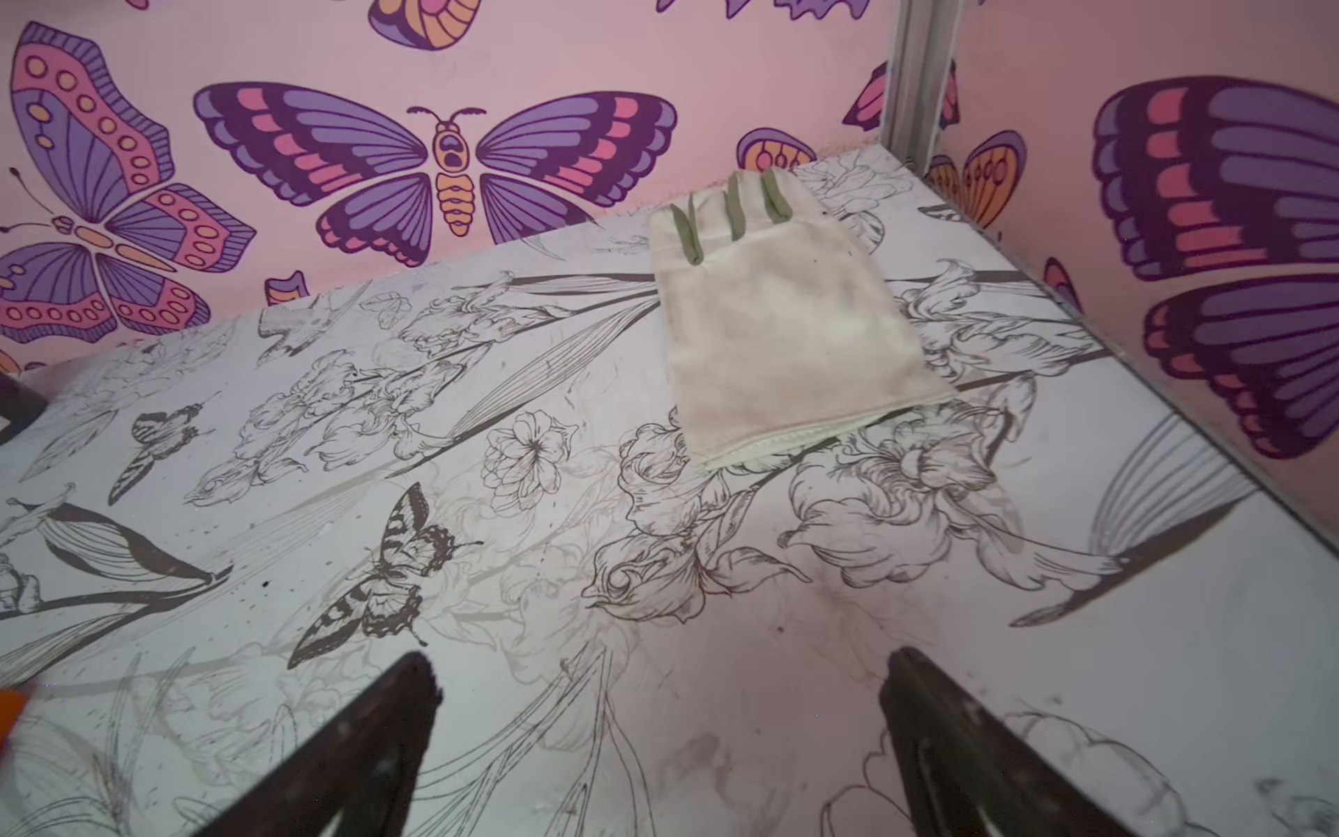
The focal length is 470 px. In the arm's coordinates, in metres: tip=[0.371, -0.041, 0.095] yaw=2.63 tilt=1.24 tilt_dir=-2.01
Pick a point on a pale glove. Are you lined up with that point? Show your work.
Pale glove: pixel (785, 333)
Where the gripper would land if lowered straight down: (714, 765)
Offset right in the picture ≈ 0.056 m
Offset up in the picture ≈ 0.188 m
Picture right, in the arm's axes = (cos(yaw), sin(yaw)) = (cos(2.63), sin(2.63)) = (-0.872, 0.490)
Picture up, in the arm's axes = (-sin(yaw), cos(yaw)) = (-0.490, -0.872)
Move = offset right × picture right + offset up × picture up = 0.056 × (-0.872, 0.490) + 0.188 × (-0.490, -0.872) = (-0.141, -0.136) m
Goal = tip + move = (0.371, -0.041) + (-0.141, -0.136) = (0.230, -0.177) m
Length of the move = √((-0.141)² + (-0.136)²) = 0.196 m
Lined up (within 0.02 m)? 0.196 ≥ 0.02, so no
